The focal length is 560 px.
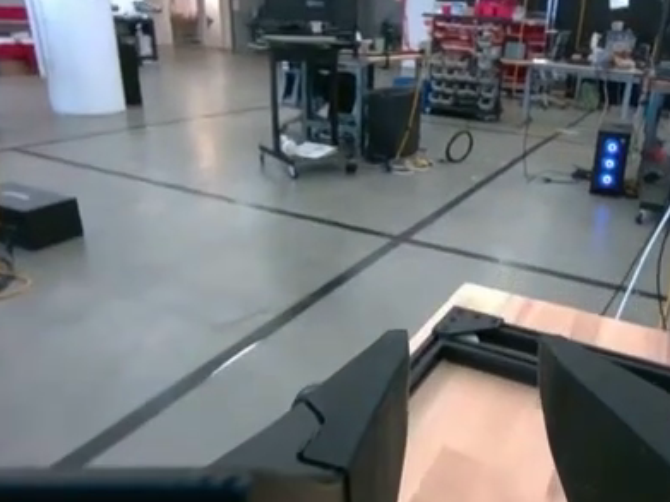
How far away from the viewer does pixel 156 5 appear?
232.85 inches

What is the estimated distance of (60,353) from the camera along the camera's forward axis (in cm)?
216.1

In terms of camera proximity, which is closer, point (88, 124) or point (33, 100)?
point (88, 124)

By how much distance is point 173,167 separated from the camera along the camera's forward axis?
4339 millimetres

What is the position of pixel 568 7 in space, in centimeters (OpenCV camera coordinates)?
(228.1, -239.6, 516.3)

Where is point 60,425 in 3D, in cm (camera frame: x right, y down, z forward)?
(-81.3, 52.8, 180.7)

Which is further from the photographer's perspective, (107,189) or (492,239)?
(107,189)

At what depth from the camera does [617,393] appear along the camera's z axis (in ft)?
0.24

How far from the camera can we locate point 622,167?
3.66 metres

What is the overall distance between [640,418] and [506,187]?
13.224ft

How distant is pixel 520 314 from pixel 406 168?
149.37 inches

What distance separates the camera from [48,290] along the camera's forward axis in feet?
8.56

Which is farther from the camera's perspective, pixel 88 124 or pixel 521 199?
pixel 88 124

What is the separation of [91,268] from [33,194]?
2.129ft

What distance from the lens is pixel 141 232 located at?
3.21m

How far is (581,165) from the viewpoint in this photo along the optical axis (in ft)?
14.50

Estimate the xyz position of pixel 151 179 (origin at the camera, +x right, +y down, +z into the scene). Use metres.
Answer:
(-1.237, -0.495, 4.078)

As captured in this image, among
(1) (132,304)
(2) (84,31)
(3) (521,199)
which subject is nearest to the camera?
(1) (132,304)

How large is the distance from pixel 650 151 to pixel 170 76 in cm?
499.8

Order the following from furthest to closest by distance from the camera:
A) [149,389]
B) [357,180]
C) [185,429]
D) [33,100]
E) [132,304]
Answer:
[33,100] → [357,180] → [132,304] → [149,389] → [185,429]

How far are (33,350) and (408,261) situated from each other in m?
1.61

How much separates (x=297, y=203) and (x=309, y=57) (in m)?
1.01

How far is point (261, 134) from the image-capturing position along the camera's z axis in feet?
17.03
